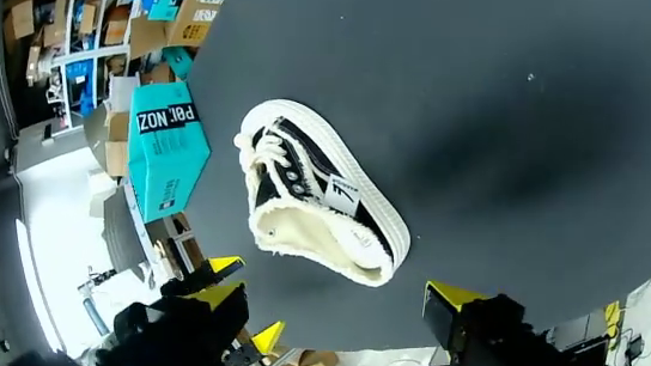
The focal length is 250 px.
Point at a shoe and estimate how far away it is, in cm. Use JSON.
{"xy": [322, 189], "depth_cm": 24.5}
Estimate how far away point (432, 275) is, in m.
0.255
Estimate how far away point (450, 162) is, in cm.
21.5
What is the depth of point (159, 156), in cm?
40.1
